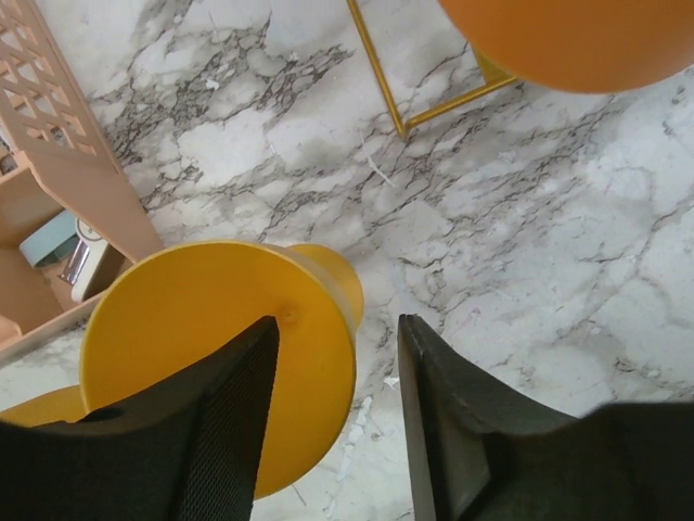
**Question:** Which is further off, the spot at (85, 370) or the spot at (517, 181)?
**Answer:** spot at (517, 181)

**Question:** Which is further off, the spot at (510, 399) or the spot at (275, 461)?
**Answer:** spot at (275, 461)

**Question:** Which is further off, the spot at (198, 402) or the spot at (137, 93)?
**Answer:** spot at (137, 93)

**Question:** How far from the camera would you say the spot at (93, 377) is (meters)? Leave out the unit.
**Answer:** 0.145

